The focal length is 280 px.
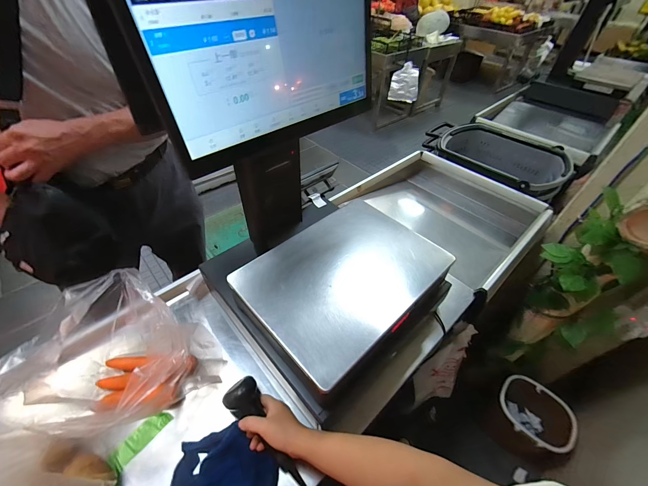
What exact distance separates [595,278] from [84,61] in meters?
1.272

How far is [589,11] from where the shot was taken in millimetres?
1186

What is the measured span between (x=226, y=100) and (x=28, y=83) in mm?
445

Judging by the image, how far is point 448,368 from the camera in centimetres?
100.5

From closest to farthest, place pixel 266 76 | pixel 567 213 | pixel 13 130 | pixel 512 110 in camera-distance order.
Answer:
pixel 266 76
pixel 13 130
pixel 567 213
pixel 512 110

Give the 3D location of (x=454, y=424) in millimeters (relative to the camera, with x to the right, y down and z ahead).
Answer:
(581, 810, 1242)

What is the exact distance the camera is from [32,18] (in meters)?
0.488

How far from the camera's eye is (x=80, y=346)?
541mm

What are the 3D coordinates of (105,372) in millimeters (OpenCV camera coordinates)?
(-440, 260, 562)

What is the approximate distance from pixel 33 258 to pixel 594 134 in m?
2.057

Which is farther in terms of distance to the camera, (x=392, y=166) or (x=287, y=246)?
(x=392, y=166)

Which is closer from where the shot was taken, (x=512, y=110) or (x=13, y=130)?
(x=13, y=130)

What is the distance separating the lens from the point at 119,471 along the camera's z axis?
18.14 inches

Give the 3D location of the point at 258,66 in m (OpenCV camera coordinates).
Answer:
(-0.087, -0.234, 0.369)

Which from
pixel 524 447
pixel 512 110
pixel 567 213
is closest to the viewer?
pixel 567 213

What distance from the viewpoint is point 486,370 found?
4.411 feet

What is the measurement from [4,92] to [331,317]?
0.683 meters

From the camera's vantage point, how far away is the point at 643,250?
64.3cm

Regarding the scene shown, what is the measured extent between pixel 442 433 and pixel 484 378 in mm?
338

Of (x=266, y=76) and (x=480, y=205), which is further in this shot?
(x=480, y=205)

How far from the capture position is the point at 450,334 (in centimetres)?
83.6

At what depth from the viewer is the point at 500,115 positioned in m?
1.538

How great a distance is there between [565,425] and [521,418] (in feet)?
0.472
